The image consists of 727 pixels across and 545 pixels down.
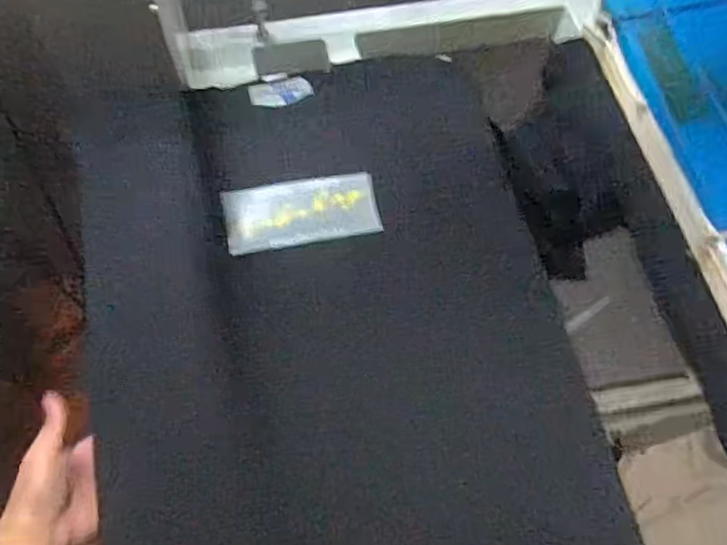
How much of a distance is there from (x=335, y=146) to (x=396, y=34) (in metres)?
0.25

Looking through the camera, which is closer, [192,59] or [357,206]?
[357,206]

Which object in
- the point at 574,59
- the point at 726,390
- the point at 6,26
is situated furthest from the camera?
the point at 6,26

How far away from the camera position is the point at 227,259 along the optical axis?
558 mm

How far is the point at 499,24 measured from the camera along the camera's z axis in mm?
794

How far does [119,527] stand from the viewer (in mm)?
471

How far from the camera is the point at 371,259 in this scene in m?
0.58

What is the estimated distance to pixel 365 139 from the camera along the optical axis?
66.9cm

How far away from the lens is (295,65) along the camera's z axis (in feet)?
2.72

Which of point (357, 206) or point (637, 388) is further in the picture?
point (637, 388)

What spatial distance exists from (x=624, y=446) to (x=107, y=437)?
1155mm

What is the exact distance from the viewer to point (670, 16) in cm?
63.7

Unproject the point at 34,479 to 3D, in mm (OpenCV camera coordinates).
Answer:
(-280, 177, 502)

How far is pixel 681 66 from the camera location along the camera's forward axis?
2.002 feet

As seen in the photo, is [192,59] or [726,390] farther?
[192,59]

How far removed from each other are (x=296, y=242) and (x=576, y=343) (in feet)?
1.06

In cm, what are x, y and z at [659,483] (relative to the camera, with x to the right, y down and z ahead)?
(61.3, 44.0, 129.1)

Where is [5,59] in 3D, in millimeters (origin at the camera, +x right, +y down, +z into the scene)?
(-497, -294, 831)

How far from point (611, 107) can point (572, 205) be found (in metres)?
0.12

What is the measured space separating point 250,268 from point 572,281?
0.35 meters

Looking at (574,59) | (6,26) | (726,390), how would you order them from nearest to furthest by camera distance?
(726,390), (574,59), (6,26)

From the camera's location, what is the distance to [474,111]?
0.66 meters

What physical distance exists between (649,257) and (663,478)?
851 millimetres
